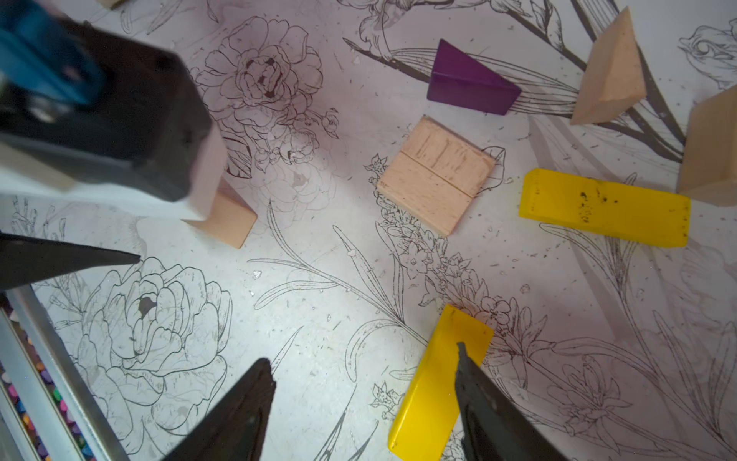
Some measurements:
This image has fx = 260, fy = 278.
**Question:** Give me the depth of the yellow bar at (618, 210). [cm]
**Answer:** 16.4 centimetres

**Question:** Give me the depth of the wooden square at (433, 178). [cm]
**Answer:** 17.9 centimetres

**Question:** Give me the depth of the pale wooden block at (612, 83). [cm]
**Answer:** 15.9 centimetres

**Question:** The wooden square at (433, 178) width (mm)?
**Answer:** 58 millimetres

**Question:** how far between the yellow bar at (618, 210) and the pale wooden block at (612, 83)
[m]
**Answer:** 0.073 metres

